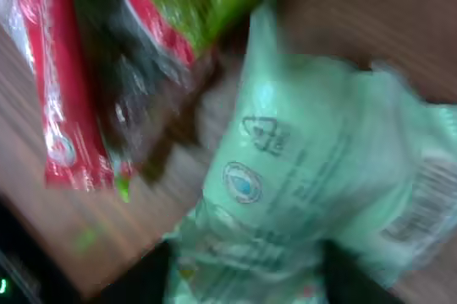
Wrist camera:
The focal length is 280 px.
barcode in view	Yes.
